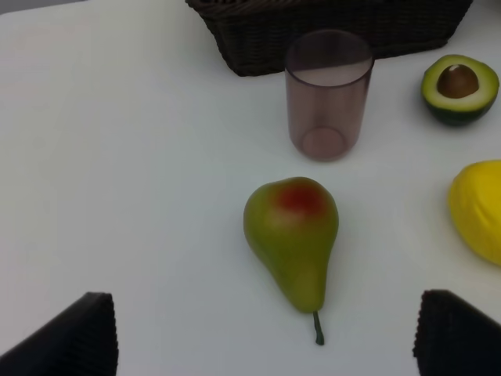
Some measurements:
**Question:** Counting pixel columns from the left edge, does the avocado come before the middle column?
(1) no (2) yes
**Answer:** 1

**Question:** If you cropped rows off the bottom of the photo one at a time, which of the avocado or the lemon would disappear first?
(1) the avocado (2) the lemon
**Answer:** 2

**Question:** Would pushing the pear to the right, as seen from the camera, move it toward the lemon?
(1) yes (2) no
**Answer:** 1

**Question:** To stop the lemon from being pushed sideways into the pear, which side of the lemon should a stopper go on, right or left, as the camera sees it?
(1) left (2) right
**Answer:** 1

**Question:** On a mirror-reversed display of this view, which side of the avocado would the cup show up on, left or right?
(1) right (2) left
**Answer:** 1

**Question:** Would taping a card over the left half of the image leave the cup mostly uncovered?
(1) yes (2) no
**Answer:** 1

